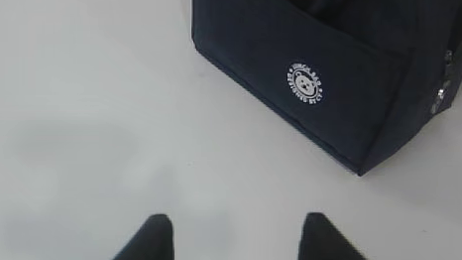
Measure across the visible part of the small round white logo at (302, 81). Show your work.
Real size ≈ 3.3 cm
Endpoints: (289, 68), (320, 99)
Size in pixels = sqrt((320 - 289)^2 + (99 - 68)^2) = 44 px
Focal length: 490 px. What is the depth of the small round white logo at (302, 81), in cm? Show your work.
Depth = focal length * real size / size in pixels = 490 * 3.3 / 44 = 36.8 cm
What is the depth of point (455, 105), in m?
0.45
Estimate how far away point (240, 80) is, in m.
0.45
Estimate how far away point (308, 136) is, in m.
0.42
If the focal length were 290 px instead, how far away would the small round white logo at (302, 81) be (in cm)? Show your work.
Depth = focal length * real size / size in pixels = 290 * 3.3 / 44 = 21.8 cm
